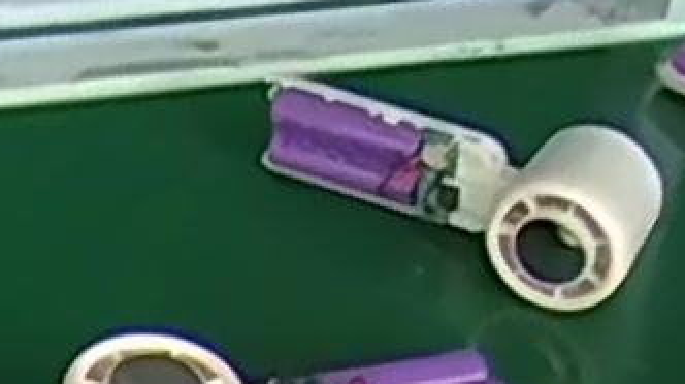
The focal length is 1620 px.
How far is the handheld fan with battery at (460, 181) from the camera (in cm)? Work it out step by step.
Edge pixels: (260, 163), (655, 223)
Real size: about 16.3 cm
Size in pixels = sqrt((655 - 260)^2 + (223 - 163)^2) = 400 px
Distance = focal length * real size / size in pixels = 1620 * 16.3 / 400 = 66.0 cm
